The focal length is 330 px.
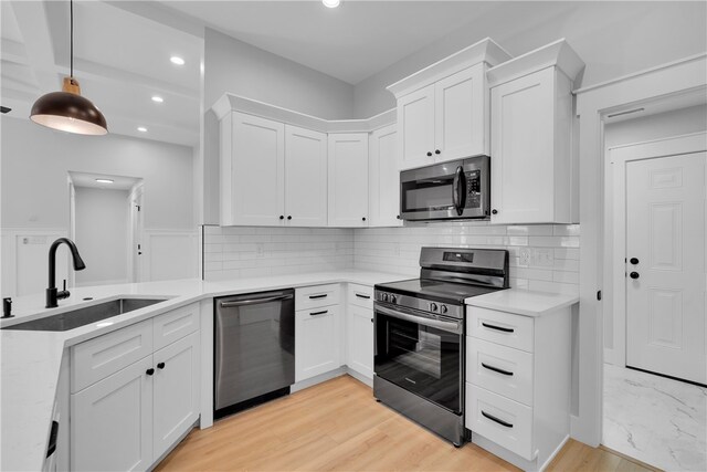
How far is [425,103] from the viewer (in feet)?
8.54

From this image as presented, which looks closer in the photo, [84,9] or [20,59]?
[84,9]

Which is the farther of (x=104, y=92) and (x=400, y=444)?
(x=104, y=92)

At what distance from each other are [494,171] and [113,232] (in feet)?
29.6

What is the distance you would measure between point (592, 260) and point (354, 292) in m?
1.78

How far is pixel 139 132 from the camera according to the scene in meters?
5.63

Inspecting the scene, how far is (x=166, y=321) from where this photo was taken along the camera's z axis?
6.45 ft

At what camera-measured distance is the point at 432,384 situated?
7.50 ft

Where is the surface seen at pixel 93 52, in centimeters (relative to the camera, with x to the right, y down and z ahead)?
(-250, -176, 321)

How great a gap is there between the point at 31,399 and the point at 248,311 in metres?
1.69

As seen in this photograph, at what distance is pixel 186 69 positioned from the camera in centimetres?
358

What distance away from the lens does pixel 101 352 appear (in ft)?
4.99

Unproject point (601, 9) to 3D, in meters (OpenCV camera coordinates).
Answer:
(1.57, -1.43, 2.11)

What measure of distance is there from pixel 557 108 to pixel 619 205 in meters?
1.90

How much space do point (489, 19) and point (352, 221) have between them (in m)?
2.06

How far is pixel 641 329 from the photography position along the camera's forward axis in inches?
125

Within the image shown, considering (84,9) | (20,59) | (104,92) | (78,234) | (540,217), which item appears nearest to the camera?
(540,217)

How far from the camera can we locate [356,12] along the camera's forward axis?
2703mm

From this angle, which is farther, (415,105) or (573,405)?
(415,105)

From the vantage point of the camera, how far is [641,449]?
2.08m

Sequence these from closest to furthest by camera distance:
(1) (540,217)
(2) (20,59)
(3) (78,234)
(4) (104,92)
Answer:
(1) (540,217)
(2) (20,59)
(4) (104,92)
(3) (78,234)

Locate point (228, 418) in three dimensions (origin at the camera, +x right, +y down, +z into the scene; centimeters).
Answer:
(-92, 134, 246)

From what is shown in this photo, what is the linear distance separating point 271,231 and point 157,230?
392 centimetres
